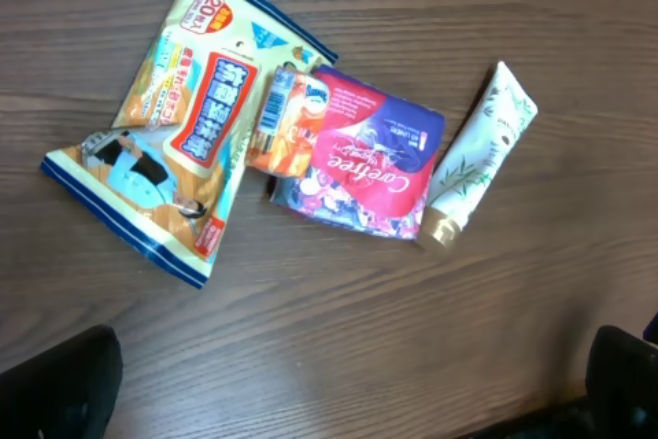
Set the gripper width for the tube: how wide is it?
0.054 m
Range to the snack bag?
0.340 m
Give me the depth of the orange pack at x=283, y=125.
0.311 m
Find the real distance, not the image one, between the purple pack at x=365, y=166 and the tube at x=474, y=157.
0.136 m
Okay, the tube versus the purple pack at x=365, y=166: which one's closer to the camera?
the purple pack
